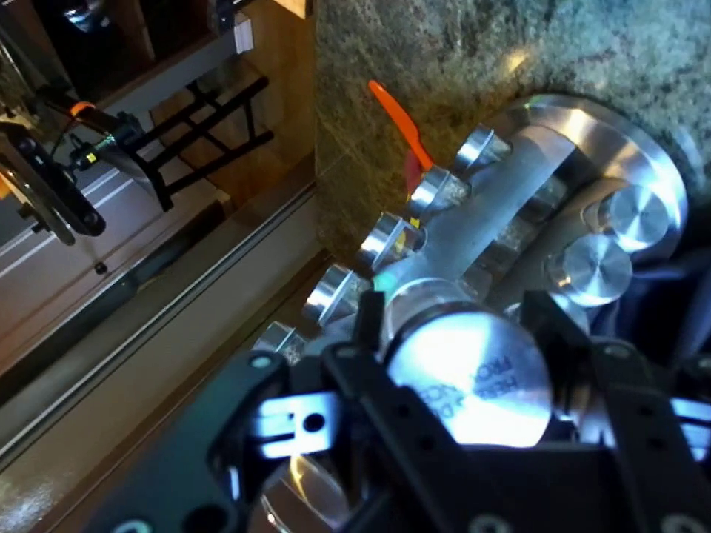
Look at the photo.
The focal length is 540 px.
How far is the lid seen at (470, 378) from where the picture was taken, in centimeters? Around 14.4 cm.
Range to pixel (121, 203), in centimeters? Around 392.9 cm.
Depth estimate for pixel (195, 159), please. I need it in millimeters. Around 3275 mm.
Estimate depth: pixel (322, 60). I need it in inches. Around 23.6 in.
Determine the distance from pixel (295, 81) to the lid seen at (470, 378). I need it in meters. Around 2.490 m.
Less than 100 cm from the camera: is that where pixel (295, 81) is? No.
